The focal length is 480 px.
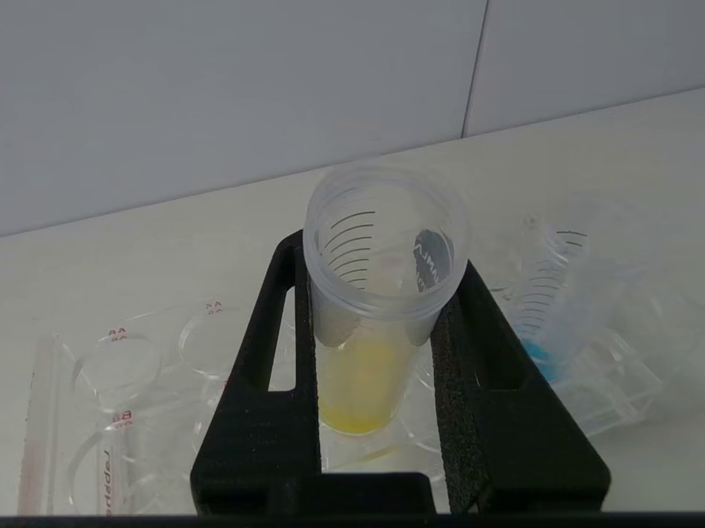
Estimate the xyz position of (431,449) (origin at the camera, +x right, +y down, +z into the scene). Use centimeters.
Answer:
(3.4, 8.2, 21.0)

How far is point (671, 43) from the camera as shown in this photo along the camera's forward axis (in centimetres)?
44.2

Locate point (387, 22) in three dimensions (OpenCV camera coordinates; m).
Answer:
(0.024, -0.167, 0.326)

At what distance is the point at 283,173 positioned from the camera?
374 millimetres

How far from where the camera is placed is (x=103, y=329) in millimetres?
266

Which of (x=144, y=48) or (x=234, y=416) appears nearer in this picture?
(x=234, y=416)

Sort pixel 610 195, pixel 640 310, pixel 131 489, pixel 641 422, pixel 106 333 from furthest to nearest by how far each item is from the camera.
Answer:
pixel 610 195, pixel 640 310, pixel 106 333, pixel 641 422, pixel 131 489

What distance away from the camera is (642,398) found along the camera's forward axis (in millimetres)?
244

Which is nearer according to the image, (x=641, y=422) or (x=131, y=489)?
(x=131, y=489)

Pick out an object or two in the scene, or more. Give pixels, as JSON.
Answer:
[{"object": "clear tube rack", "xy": [121, 380]}]

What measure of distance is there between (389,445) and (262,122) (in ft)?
0.780

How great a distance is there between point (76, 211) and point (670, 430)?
38.2 cm

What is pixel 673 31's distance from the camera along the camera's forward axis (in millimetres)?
434

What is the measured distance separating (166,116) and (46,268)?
127mm

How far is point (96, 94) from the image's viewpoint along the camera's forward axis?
28.4 cm

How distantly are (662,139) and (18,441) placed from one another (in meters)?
0.516

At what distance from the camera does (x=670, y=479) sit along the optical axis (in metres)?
0.216

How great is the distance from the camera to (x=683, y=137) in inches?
16.82
